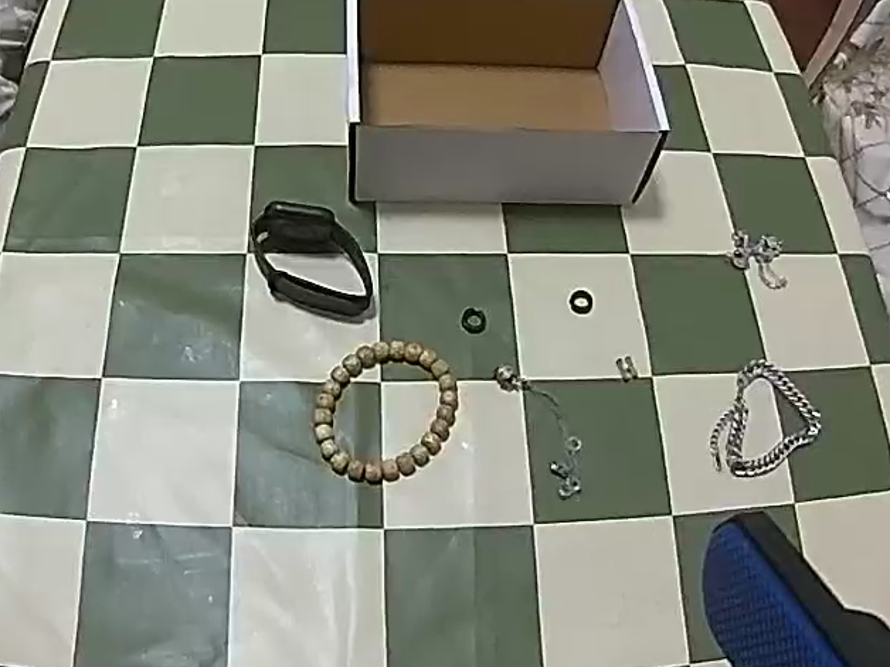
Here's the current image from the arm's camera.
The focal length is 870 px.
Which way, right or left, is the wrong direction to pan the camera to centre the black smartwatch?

right

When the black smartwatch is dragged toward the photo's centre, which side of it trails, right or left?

left

